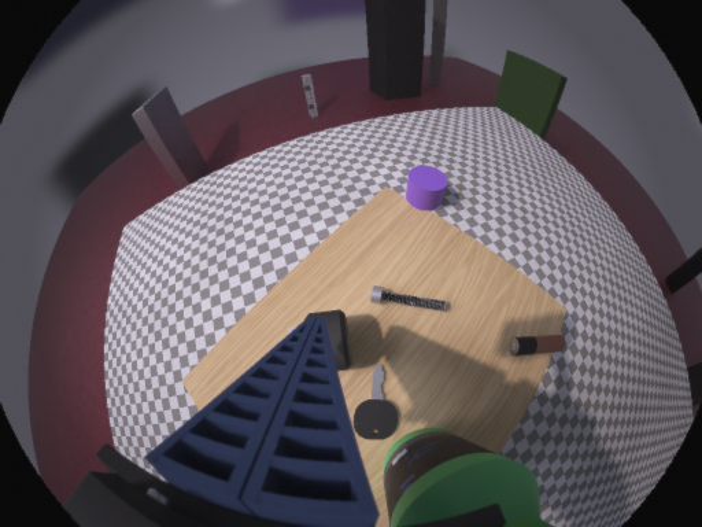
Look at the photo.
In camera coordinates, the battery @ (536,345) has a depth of 124 millimeters.
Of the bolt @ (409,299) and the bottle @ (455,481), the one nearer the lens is the bottle.
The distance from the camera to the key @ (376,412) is 126 millimeters.
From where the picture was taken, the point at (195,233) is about 220 millimeters away.
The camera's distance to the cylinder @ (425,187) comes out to 187 millimeters.
